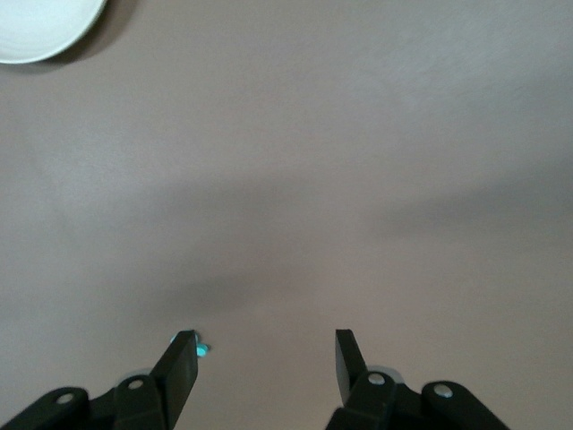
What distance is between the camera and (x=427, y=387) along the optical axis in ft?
0.348

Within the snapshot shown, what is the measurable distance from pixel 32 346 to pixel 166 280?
0.619 ft

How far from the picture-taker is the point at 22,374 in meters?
0.406

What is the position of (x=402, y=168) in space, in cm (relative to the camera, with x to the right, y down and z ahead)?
(10.4, -4.4, 31.6)

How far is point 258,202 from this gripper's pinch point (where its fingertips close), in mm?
187

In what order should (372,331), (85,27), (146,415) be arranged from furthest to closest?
(372,331) > (85,27) > (146,415)

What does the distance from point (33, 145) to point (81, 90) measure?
0.077 meters

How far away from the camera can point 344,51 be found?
0.296 metres

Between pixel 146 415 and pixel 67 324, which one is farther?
pixel 67 324

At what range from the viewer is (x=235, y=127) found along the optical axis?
0.319 m

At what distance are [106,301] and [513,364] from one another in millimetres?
435

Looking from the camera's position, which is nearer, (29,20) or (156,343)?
(29,20)

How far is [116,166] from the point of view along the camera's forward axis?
0.336 meters

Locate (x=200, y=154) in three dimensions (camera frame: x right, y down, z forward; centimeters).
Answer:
(-8.4, -5.9, 32.7)

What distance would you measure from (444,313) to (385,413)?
0.952ft

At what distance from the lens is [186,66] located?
12.16 inches

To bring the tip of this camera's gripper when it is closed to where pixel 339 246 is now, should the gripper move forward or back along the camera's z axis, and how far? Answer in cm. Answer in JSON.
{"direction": "forward", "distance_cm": 17.6}

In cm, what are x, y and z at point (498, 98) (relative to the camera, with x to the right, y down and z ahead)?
(18.1, -10.1, 29.6)

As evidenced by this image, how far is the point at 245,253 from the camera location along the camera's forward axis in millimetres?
349

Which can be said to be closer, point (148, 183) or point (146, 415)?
point (146, 415)

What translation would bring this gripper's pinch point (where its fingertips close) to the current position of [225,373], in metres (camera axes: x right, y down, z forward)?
(-0.060, 0.115, 0.222)

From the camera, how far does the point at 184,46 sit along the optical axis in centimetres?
30.5

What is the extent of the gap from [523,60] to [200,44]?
275 mm

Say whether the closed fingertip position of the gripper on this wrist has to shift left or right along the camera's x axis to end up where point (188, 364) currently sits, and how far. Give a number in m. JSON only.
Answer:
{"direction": "left", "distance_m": 0.030}

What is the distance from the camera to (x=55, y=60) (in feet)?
1.036

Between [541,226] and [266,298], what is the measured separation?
272mm

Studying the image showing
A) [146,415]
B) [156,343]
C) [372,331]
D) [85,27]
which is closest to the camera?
[146,415]
